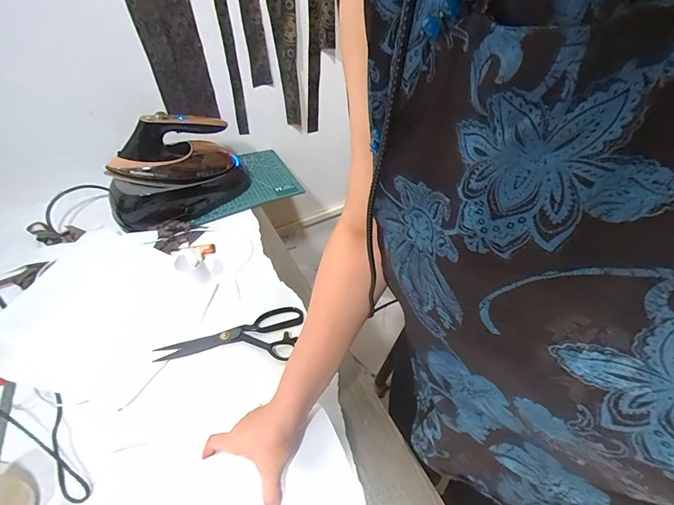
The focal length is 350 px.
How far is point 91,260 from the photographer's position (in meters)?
0.745

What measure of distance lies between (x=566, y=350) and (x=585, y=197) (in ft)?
0.259

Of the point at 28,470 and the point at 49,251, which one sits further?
the point at 49,251

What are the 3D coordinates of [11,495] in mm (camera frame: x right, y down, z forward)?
(-415, 310, 449)

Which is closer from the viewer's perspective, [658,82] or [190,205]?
[658,82]

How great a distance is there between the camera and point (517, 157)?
140 millimetres

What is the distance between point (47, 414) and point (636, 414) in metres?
0.699

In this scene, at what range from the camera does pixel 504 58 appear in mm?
135

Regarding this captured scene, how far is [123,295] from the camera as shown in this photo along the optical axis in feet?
2.333

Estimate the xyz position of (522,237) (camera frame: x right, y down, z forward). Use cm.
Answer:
(8.0, -0.7, 15.2)

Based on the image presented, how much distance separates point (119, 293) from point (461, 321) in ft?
2.355

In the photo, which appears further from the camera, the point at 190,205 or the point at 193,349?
the point at 190,205

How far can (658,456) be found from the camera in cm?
15.0

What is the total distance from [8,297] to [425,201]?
2.801 feet

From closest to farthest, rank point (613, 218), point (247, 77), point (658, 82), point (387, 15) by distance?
point (658, 82) < point (613, 218) < point (387, 15) < point (247, 77)

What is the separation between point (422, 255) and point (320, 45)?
0.860 m

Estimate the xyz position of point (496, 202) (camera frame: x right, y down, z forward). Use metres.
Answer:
(0.069, -0.022, 0.153)

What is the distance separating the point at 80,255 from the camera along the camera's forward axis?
2.447 feet

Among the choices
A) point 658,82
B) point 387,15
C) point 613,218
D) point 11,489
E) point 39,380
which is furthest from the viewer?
point 39,380

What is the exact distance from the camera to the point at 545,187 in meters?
0.136

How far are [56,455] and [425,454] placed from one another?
0.490 meters

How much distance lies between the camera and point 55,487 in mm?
465

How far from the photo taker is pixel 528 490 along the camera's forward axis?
13.30 inches
